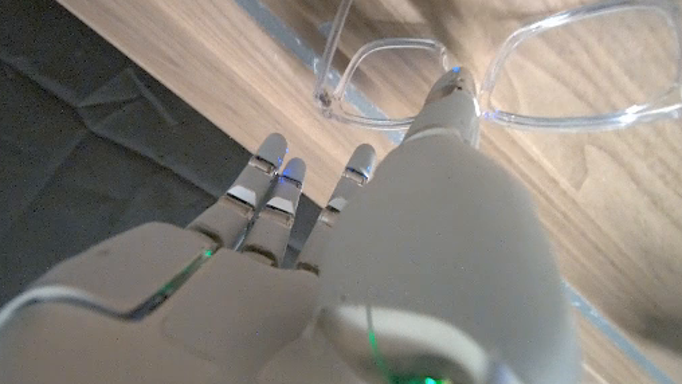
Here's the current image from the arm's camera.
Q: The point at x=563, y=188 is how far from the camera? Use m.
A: 0.194
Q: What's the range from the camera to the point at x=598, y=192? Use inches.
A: 7.2
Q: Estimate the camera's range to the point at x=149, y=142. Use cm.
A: 39.6
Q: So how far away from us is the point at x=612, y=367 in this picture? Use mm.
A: 392
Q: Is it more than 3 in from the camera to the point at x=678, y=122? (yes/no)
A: Yes
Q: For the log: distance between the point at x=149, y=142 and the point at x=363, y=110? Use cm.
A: 32.1
